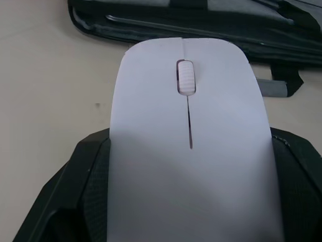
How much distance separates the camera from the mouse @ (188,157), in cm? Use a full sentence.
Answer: The distance between the lens and the mouse @ (188,157) is 7.6 centimetres.
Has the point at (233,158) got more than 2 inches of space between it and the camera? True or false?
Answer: true
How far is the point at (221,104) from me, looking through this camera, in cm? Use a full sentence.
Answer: The point at (221,104) lies at roughly 8.4 centimetres from the camera.
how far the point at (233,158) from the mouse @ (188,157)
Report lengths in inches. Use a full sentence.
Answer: A string stretched from the point at (233,158) to the mouse @ (188,157) would measure 0.6 inches.
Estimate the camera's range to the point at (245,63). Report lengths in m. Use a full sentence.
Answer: The camera is separated from the point at (245,63) by 0.095 metres.
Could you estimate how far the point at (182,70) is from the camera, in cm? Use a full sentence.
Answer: The point at (182,70) is at a depth of 9.0 centimetres.
